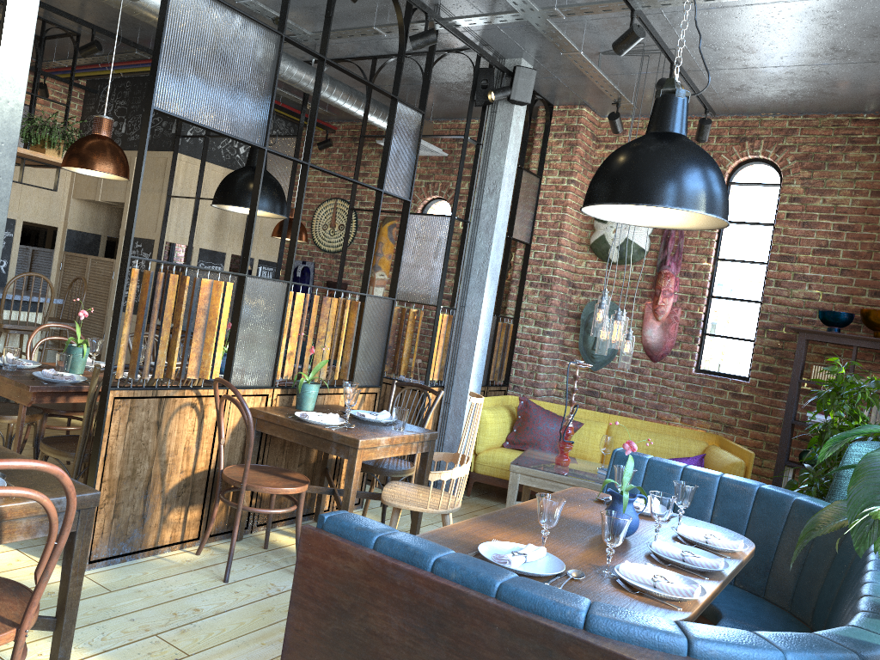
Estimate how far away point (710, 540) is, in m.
2.954
